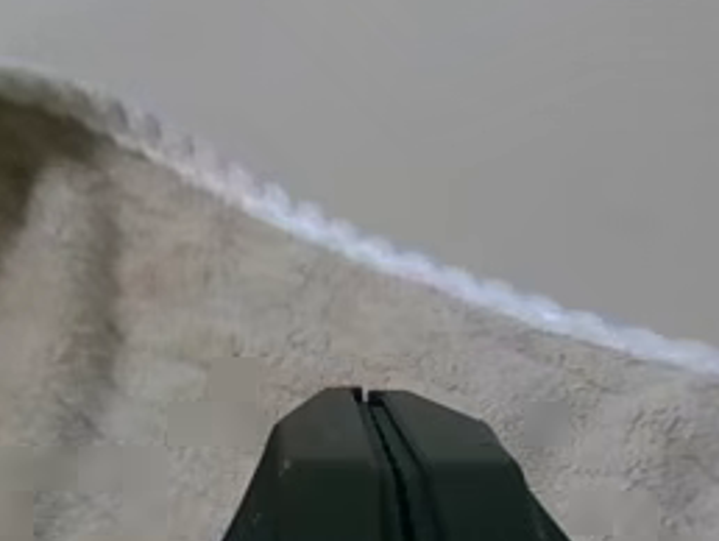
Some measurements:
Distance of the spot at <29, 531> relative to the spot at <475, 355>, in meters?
Straight line: 0.087 m.

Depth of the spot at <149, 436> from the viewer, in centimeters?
The depth is 18.8 cm.

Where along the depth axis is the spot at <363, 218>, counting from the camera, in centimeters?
The depth is 24.1 cm.

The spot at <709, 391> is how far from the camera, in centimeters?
Around 19.9 cm.

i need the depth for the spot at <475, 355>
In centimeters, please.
20.8 cm or so.

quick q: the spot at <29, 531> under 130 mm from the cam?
No.

